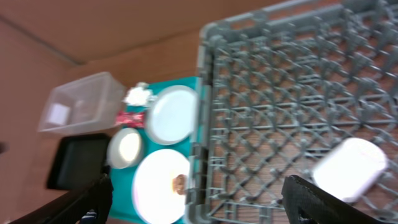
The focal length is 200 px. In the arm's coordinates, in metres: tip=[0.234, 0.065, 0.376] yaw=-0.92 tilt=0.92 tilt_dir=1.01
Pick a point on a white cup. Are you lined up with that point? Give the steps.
White cup: pixel (348, 169)
Where the gripper would land if lowered straight down: (276, 195)
Offset right in the picture: about 0.116 m
Offset up in the picture: about 0.036 m
Picture right, in the arm's axes = (cos(yaw), sin(yaw)) = (cos(-0.92), sin(-0.92)) = (0.606, -0.796)
Picture up, in the arm's axes = (-sin(yaw), cos(yaw)) = (0.796, 0.606)
Move = offset right * picture right + offset up * picture up = 0.116 * (0.606, -0.796) + 0.036 * (0.796, 0.606) = (0.099, -0.071) m
Target = tip + move = (0.234, 0.065) + (0.099, -0.071) = (0.333, -0.006) m
Length of the move = sqrt(0.099^2 + (-0.071)^2) = 0.122 m
Lined up (within 0.02 m)? 0.122 >= 0.02, so no
